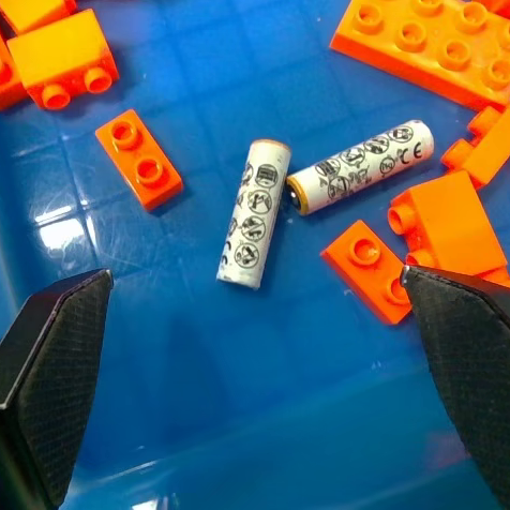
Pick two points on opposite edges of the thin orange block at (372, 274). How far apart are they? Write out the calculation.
Actual size ≈ 1.7 cm
Endpoints: (354, 292), (395, 254)
Size in the image = sqrt((395 - 354)^2 + (292 - 254)^2) = 56 px
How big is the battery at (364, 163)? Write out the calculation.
Actual size ≈ 5.0 cm
Endpoints: (291, 198), (431, 133)
Size in the image = sqrt((431 - 291)^2 + (198 - 133)^2) = 154 px
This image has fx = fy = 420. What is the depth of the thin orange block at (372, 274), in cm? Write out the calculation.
Distance = focal length * actual size / size in the image = 420 * 1.7 / 56 = 12.8 cm
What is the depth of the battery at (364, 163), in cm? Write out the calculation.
Distance = focal length * actual size / size in the image = 420 * 5.0 / 154 = 13.6 cm
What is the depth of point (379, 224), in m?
0.139
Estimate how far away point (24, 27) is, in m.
0.139
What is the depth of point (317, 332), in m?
0.130
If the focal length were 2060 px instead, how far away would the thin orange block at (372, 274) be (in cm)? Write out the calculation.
Distance = focal length * actual size / size in the image = 2060 * 1.7 / 56 = 62.5 cm
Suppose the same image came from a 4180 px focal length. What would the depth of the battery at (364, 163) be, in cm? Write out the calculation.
Distance = focal length * actual size / size in the image = 4180 * 5.0 / 154 = 135.7 cm
